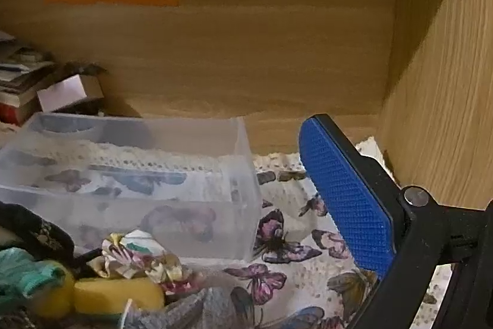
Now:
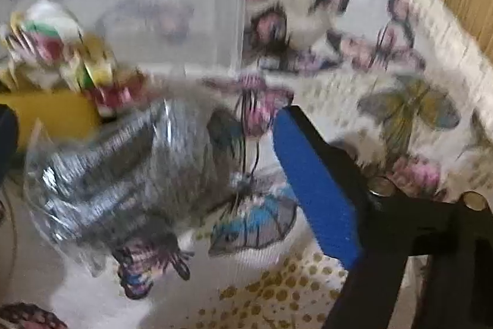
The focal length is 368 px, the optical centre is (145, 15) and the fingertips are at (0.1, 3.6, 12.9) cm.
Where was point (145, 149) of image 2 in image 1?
[198, 315]
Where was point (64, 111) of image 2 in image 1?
[144, 292]
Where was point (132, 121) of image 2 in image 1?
[191, 299]
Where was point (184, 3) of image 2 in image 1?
[209, 209]
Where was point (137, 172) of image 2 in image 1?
[193, 327]
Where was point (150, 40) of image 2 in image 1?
[185, 238]
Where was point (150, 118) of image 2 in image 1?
[200, 298]
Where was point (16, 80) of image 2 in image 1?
[108, 271]
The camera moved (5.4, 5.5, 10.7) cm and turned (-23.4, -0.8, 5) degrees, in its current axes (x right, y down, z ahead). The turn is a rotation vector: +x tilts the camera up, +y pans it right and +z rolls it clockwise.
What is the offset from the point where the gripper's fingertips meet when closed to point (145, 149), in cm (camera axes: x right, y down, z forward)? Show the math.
Match in image 1: (198, 315)
Lens distortion: too large to triangulate
Depth by eye ≈ 14.4 cm
Right of the camera ≈ 0.0 cm
Down from the camera ≈ 5.5 cm
From the fingertips = (right, down, depth) − fingertips = (0.0, 5.5, 14.4) − (0.1, 3.6, 12.9) = (-0.1, 1.9, 1.5) cm
Between the fingers? no
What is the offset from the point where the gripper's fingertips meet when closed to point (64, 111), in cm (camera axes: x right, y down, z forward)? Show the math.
Match in image 1: (144, 292)
Lens distortion: too large to triangulate
Depth by eye ≈ 16.0 cm
Right of the camera ≈ -3.7 cm
Down from the camera ≈ 4.3 cm
From the fingertips = (right, down, depth) − fingertips = (-3.7, 4.3, 16.0) − (0.1, 3.6, 12.9) = (-3.8, 0.7, 3.1) cm
Between the fingers? no
